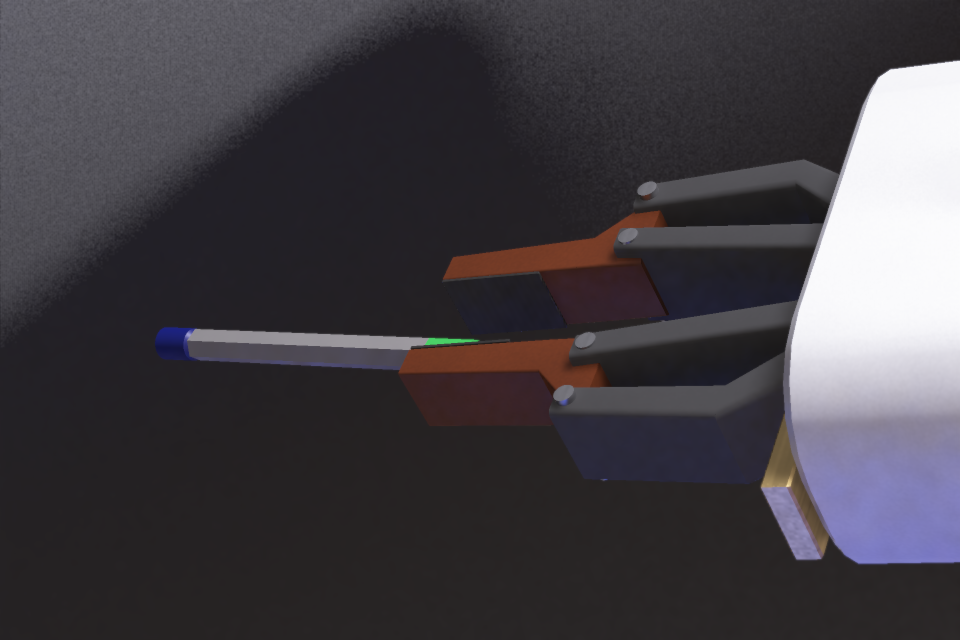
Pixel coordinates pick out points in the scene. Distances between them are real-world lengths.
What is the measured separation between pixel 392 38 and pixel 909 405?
237mm

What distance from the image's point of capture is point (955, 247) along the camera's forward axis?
0.421 metres

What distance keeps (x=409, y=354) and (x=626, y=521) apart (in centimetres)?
38.4

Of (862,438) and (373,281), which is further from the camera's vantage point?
(373,281)

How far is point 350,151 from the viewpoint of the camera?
2.040ft

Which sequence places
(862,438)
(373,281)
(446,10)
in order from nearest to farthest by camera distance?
(862,438) → (446,10) → (373,281)

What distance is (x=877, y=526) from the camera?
426mm

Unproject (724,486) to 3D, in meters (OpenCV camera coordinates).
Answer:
(0.097, 0.066, 0.915)

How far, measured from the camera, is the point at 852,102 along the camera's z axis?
79.8 centimetres

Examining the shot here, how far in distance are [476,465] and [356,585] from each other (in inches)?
2.21

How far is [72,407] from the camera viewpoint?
0.606 m

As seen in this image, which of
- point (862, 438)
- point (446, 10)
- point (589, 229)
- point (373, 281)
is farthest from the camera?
point (589, 229)

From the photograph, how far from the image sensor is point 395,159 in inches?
25.10

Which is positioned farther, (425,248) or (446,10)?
(425,248)

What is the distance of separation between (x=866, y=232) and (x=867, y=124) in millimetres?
33

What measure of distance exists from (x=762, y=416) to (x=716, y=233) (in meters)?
0.052

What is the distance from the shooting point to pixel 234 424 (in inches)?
26.00

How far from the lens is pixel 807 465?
422mm

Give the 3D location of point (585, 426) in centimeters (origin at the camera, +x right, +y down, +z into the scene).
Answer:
(2.1, 2.1, 46.3)

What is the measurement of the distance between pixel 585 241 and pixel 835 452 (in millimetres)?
105

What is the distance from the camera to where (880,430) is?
1.352 feet

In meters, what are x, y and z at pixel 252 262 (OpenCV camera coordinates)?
(-0.061, -0.015, 0.621)
